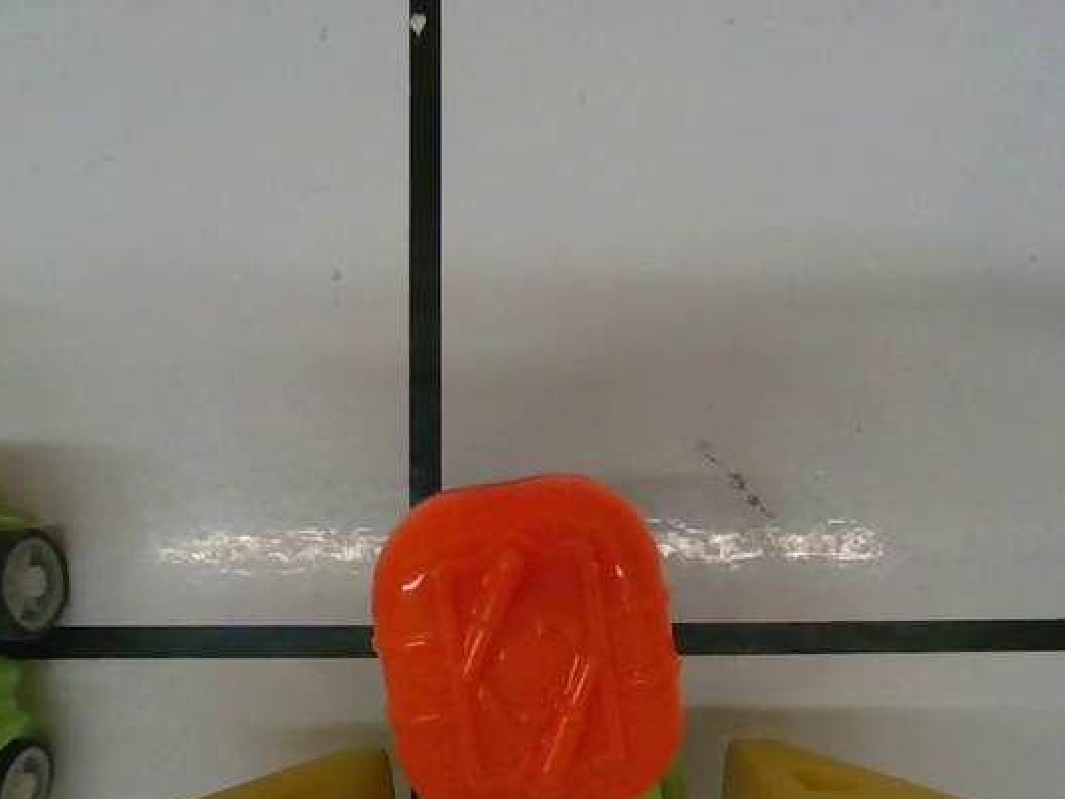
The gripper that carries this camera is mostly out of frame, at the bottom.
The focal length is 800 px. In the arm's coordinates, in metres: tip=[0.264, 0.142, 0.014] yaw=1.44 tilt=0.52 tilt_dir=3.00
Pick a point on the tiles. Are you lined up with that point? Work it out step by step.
Tiles: at (803, 243)
Where the gripper would land: (557, 786)
Gap right in the picture ≈ 0.033 m
Gap up in the picture ≈ 0.066 m
Picture right, in the arm's axes = (cos(yaw), sin(yaw)) = (cos(1.44), sin(1.44)) = (0.130, 0.991)
Picture up, in the arm's axes = (-sin(yaw), cos(yaw)) = (-0.991, 0.130)
Move = gap right × picture right + gap up × picture up = 0.033 × (0.130, 0.991) + 0.066 × (-0.991, 0.130) = (-0.061, 0.041) m
Goal = tip + move = (0.264, 0.142) + (-0.061, 0.041) = (0.203, 0.183) m
Length of the move = √((-0.061)² + 0.041²) = 0.073 m
Lined up (within 0.02 m)? 0.073 ≥ 0.02, so no
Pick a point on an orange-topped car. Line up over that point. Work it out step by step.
Orange-topped car: at (525, 646)
Where the gripper would land: (557, 786)
Gap right in the picture ≈ -0.003 m
Gap up in the picture ≈ 0.021 m
Picture right, in the arm's axes = (cos(yaw), sin(yaw)) = (cos(1.44), sin(1.44)) = (0.130, 0.991)
Picture up, in the arm's axes = (-sin(yaw), cos(yaw)) = (-0.991, 0.130)
Move = gap right × picture right + gap up × picture up = -0.003 × (0.130, 0.991) + 0.021 × (-0.991, 0.130) = (-0.021, 0.000) m
Goal = tip + move = (0.264, 0.142) + (-0.021, 0.000) = (0.243, 0.142) m
Length of the move = √((-0.021)² + 0.000²) = 0.021 m
Already lined up (within 0.02 m)? 0.021 ≥ 0.02, so no
